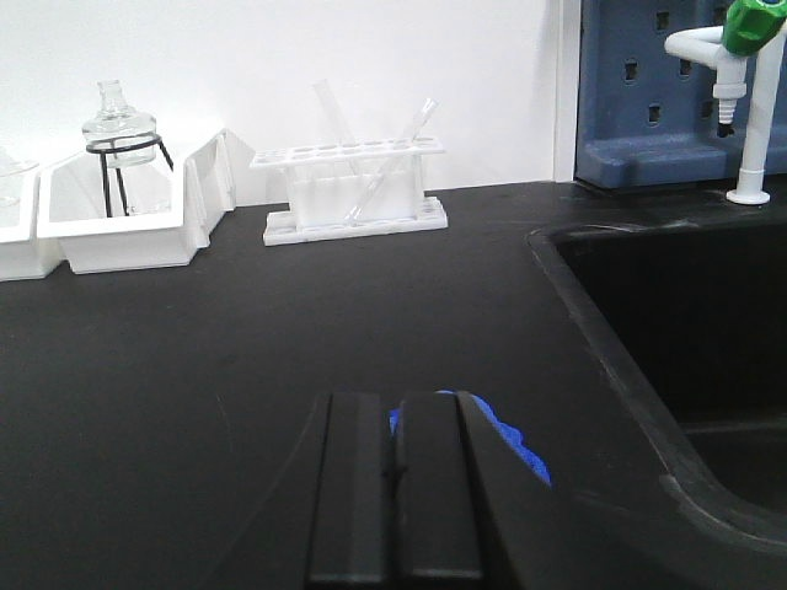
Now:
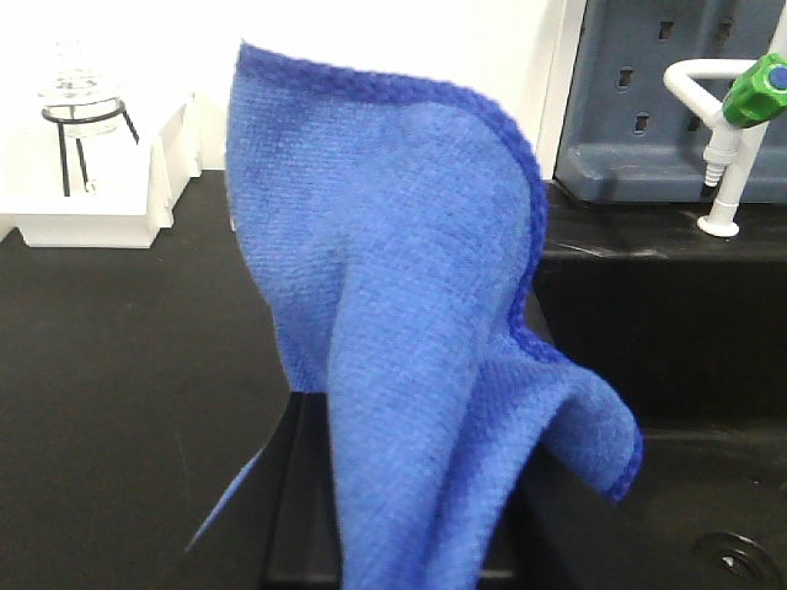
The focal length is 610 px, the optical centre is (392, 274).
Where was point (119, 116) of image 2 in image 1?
[156, 146]
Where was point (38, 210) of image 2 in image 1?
[82, 232]
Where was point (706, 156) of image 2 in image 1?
[716, 94]
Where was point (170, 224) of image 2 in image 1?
[207, 244]
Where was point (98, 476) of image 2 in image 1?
[142, 436]
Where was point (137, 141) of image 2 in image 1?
[172, 168]
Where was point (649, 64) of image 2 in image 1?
[652, 55]
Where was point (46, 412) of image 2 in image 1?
[90, 392]
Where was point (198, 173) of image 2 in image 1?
[232, 208]
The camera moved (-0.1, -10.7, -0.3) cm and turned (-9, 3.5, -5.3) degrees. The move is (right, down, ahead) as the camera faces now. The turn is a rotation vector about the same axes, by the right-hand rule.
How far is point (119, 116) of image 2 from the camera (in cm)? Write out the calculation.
Same point in image 1: (156, 146)
Lens distortion: small
Corrected for the turn = (156, 146) rotated by (9, -3.5, 5.3) degrees = (117, 12)
Parallax in y = 12 - 116 = -104 px
Pixels from centre = 12 - 274 = -262 px
Depth = (focal length · move down - pixels from centre · move ahead) / parallax = (610 · (-10.7) - (-262) · (-0.3)) / (-104) = (-6527 - 78.6) / (-104) = -6605.6 / (-104) = 63.5 cm
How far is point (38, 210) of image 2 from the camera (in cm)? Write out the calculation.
Same point in image 1: (82, 232)
Lens distortion: small
Corrected for the turn = (82, 232) rotated by (9, -3.5, 5.3) degrees = (34, 98)
Parallax in y = 98 - 210 = -112 px
Pixels from centre = 98 - 274 = -176 px
Depth = (focal length · move down - pixels from centre · move ahead) / parallax = (610 · (-10.7) - (-176) · (-0.3)) / (-112) = (-6527 - 52.8) / (-112) = -6579.8 / (-112) = 58.7 cm
